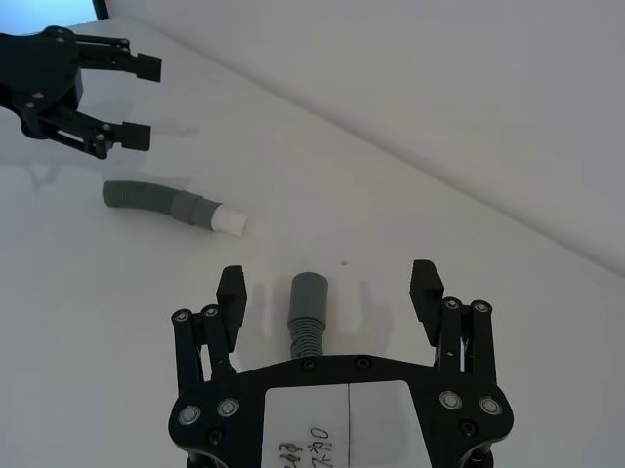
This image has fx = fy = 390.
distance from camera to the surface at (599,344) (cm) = 27.9
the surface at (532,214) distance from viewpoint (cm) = 35.2
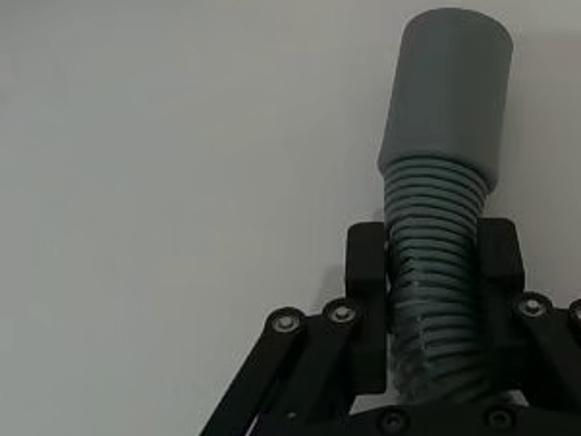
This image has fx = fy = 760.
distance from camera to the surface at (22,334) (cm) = 19.7
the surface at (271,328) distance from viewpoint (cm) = 15.3
